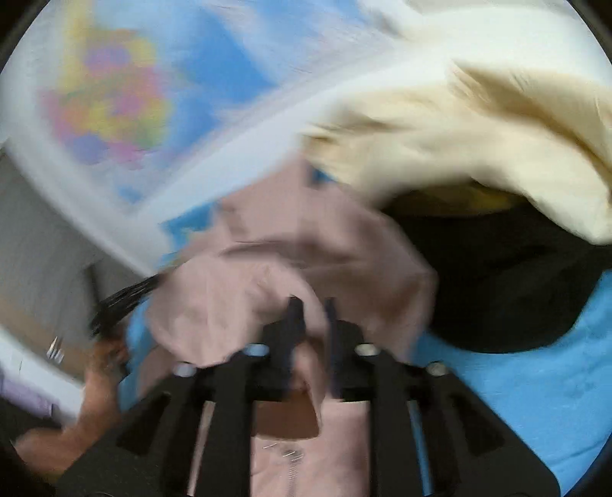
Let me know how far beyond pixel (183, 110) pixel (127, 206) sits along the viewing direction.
331 millimeters

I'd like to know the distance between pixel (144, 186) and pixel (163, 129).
242 millimeters

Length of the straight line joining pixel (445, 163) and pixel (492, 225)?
55 millimeters

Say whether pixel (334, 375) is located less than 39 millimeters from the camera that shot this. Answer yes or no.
no

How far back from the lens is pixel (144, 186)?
480 millimeters

